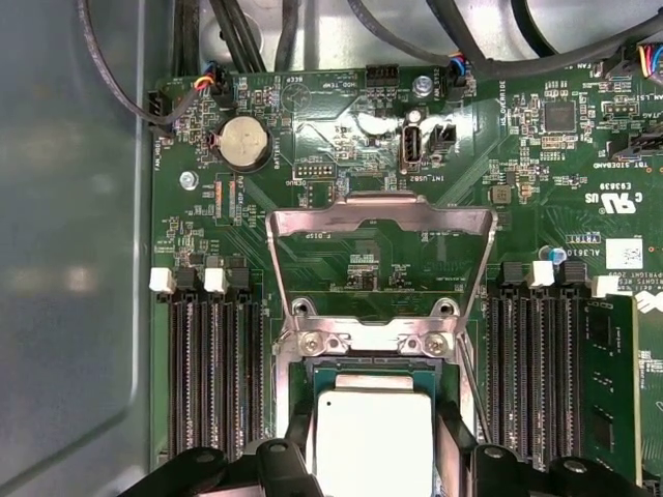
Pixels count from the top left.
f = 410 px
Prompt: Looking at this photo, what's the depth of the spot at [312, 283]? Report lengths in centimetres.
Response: It's about 16.2 centimetres away.

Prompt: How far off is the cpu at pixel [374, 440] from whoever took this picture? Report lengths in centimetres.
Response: The depth is 14.6 centimetres.

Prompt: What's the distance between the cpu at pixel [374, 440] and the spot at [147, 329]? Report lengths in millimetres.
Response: My estimate is 98 millimetres.

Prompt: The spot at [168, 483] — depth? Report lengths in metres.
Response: It's about 0.091 metres away.

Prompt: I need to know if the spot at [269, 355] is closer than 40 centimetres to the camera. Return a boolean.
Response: true

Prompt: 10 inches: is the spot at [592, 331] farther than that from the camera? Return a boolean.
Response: false

